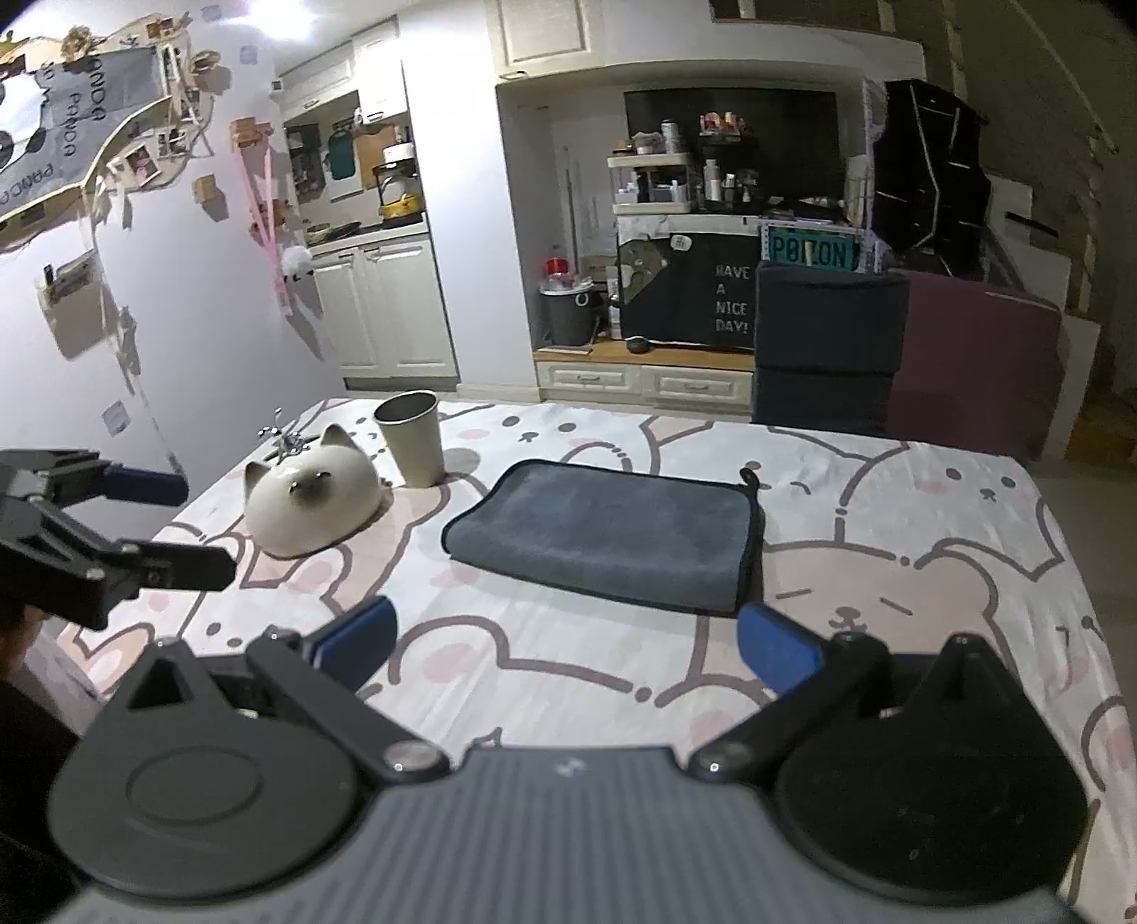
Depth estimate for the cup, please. 0.656 meters.
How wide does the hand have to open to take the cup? 0.066 meters.
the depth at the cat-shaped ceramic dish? 0.543 meters.
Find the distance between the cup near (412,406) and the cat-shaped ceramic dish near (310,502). 0.188 meters.
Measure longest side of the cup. 0.123 meters.
